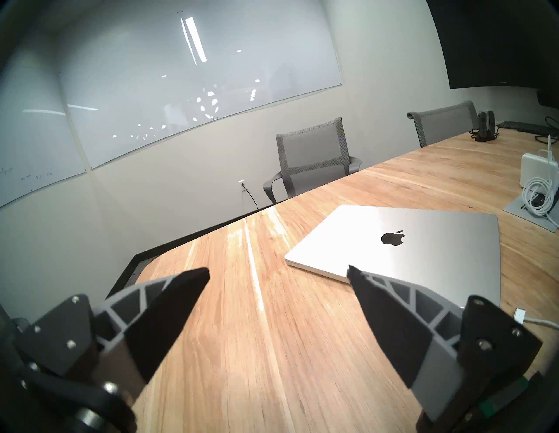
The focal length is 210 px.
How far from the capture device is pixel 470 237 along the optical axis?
278 mm

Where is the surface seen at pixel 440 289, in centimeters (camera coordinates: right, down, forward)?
(19.1, 8.8, 22.4)

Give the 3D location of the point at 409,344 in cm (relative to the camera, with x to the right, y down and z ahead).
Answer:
(4.4, 4.3, 6.3)

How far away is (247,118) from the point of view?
88.84 inches

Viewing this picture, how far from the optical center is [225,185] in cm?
242.8

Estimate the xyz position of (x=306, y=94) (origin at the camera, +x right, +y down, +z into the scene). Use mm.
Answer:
(323, -1373, 2318)

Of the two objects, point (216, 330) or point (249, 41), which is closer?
point (216, 330)

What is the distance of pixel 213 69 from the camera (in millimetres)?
2042

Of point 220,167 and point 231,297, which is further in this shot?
point 220,167

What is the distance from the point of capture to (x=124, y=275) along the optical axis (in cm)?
218.8

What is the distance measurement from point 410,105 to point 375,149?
0.695m

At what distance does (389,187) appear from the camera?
56.4cm

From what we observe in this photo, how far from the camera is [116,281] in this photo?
6.746 ft

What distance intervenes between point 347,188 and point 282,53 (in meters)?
2.247

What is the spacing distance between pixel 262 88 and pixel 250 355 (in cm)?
250.1

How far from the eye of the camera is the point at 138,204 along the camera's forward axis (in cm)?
226.0

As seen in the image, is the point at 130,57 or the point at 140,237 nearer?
the point at 130,57

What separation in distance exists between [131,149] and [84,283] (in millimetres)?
1419

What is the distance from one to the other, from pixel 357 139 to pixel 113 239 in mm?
3128

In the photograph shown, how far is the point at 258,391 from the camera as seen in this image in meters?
0.203

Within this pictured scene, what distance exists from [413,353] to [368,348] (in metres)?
0.187

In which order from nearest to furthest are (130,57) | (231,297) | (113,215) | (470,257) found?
(470,257)
(231,297)
(130,57)
(113,215)

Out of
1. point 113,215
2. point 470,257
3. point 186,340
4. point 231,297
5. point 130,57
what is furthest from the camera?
point 113,215
